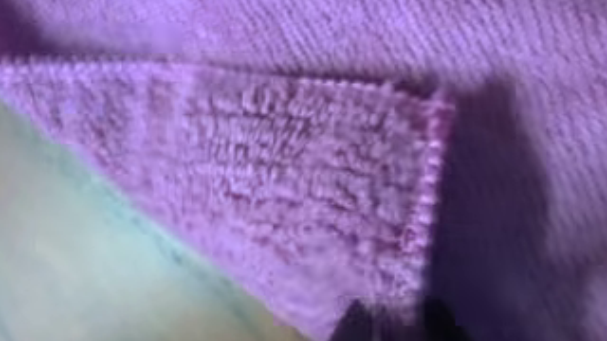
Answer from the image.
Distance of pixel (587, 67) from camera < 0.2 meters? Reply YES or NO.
YES.
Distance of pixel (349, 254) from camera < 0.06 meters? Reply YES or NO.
NO.
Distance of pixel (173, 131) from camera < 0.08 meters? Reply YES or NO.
NO.
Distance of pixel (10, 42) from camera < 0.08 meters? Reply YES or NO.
NO.
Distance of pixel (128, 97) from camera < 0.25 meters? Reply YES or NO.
YES.
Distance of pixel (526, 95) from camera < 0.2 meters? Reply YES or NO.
YES.
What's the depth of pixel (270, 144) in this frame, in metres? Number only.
0.114
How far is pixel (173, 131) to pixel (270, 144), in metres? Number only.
0.022
